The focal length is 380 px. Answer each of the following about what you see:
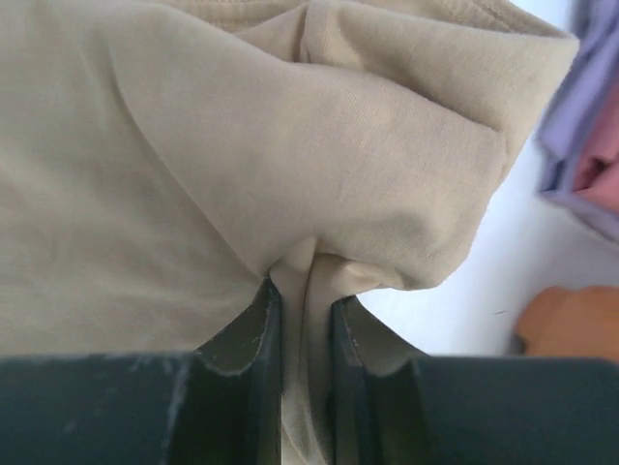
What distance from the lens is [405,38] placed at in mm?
110

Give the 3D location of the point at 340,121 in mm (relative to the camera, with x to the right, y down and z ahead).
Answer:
(8, -32, 104)

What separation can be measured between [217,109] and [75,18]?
0.199ft

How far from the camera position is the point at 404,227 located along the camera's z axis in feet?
0.324

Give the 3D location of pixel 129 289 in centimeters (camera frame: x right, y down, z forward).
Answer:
(-7.7, 2.2, 15.9)

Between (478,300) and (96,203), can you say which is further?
(478,300)

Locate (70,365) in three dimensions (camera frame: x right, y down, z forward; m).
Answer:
(-0.022, 0.012, 0.034)

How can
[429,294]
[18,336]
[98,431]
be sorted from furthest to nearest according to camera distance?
[429,294] → [18,336] → [98,431]

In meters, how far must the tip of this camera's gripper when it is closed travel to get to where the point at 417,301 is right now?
0.126

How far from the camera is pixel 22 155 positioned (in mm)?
134

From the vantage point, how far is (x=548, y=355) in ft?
0.112

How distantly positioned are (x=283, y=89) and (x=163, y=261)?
0.084 metres

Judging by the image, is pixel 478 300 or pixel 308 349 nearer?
pixel 308 349

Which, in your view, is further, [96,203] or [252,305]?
[96,203]

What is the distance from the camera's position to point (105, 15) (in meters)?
0.124

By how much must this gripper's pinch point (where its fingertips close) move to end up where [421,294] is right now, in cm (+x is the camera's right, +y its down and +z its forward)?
(7.5, 2.0, 10.1)

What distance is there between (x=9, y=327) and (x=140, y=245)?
59mm

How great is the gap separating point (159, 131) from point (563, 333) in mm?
298

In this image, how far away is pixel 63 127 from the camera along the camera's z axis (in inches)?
5.29

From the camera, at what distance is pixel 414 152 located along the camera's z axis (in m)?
0.099

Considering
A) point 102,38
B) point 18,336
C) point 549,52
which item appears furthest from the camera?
point 18,336

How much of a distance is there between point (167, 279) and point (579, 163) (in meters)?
0.300

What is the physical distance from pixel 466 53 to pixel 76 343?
17.9 centimetres

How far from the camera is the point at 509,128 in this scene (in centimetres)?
10.3

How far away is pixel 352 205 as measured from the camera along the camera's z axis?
0.098 metres

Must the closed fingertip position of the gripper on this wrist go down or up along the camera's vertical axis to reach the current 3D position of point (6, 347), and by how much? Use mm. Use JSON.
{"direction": "down", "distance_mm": 26}

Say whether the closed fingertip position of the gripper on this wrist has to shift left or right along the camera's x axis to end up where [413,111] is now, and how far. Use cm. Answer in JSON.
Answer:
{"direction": "right", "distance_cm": 2.9}
